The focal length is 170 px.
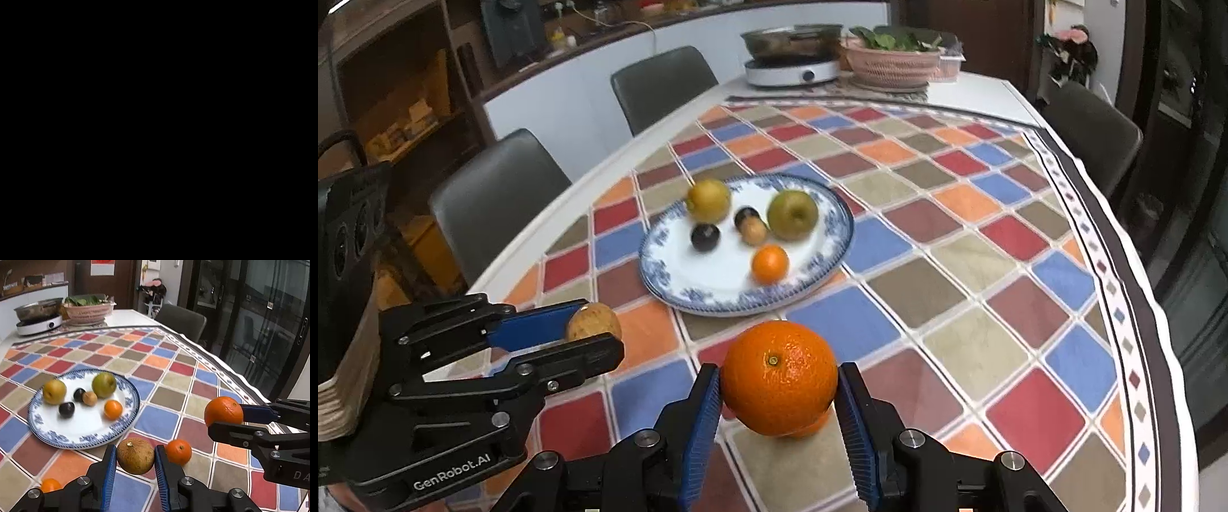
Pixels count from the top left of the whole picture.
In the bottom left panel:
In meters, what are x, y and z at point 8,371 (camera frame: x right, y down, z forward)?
(-0.437, -0.064, 0.363)

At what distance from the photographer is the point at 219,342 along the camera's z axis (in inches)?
64.03

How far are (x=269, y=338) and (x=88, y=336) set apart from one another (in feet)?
4.266

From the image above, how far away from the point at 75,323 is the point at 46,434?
0.666m

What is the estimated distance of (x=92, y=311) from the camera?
0.681m

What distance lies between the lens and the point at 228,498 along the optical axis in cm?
6.1

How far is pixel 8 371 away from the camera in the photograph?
36.3 centimetres

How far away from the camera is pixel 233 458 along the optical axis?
9.89 inches

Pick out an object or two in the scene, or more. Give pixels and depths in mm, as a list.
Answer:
- blue-rimmed plate (72,437): 227 mm
- checkered tablecloth (159,399): 348 mm

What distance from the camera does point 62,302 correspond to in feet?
2.305

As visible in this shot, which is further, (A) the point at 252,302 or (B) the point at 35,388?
(A) the point at 252,302

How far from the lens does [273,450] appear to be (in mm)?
88

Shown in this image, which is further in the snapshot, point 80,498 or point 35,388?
point 35,388

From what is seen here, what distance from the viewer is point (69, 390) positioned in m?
0.322

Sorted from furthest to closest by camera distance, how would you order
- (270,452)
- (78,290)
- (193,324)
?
(78,290), (193,324), (270,452)

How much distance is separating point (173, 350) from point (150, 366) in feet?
0.554

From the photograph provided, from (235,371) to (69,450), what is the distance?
157.8 cm

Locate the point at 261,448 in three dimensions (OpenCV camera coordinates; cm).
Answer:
(7.7, 4.1, 9.6)
